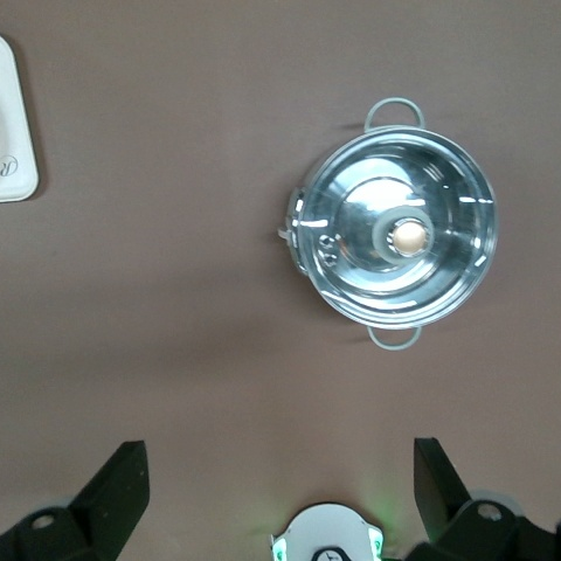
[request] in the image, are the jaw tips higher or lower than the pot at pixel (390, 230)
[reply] lower
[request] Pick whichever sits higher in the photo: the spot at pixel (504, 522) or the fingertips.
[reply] the fingertips
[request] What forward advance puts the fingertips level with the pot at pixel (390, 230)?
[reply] approximately 356 millimetres
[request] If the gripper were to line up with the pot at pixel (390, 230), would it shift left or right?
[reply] right
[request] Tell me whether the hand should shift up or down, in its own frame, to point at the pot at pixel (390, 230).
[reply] up
